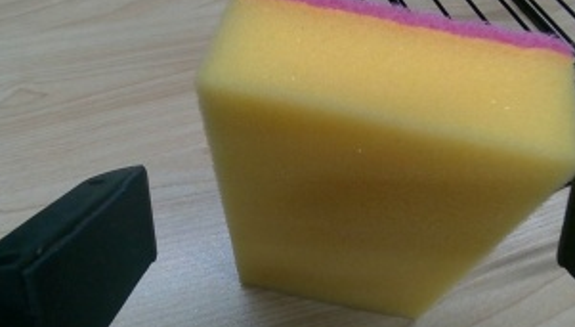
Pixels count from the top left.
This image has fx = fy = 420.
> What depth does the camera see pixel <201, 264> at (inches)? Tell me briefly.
Somewhere near 6.6in.
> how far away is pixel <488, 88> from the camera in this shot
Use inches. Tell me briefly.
2.9in or so.
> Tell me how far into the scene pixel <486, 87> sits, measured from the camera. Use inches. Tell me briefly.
2.9in from the camera.
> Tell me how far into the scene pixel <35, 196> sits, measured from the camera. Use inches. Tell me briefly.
7.1in from the camera.
